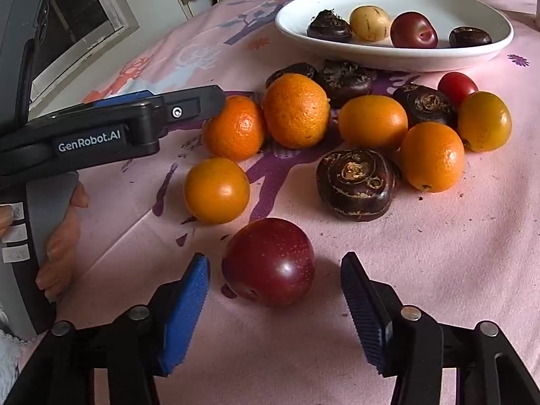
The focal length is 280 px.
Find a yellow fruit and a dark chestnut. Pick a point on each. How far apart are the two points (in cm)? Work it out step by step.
Yellow fruit: at (484, 119), depth ≈ 12.5 cm
Dark chestnut: at (355, 181), depth ≈ 13.1 cm
Offset in the image plane ≈ 8.8 cm
Depth offset = 13.1 − 12.5 = 0.6 cm
Straight-line distance = √(offset in the image plane² + depth offset²) = √(8.8² + 0.6²) = 8.8 cm
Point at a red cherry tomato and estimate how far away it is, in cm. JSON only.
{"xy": [456, 86], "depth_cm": 15.4}
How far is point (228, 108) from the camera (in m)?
0.165
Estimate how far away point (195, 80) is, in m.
0.300
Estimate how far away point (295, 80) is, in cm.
15.9
